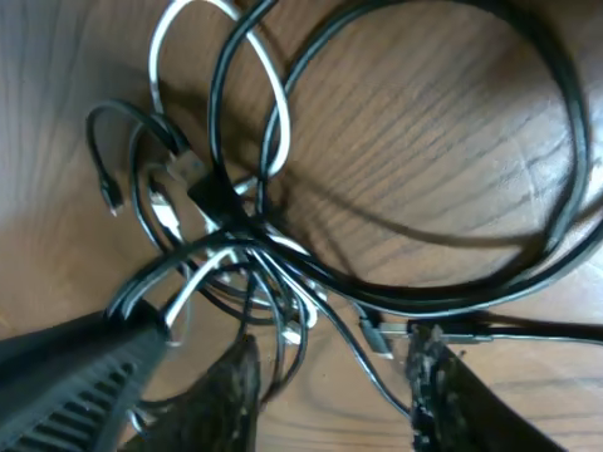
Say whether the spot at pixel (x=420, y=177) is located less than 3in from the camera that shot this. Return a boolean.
False
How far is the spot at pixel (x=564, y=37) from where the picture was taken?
94mm.
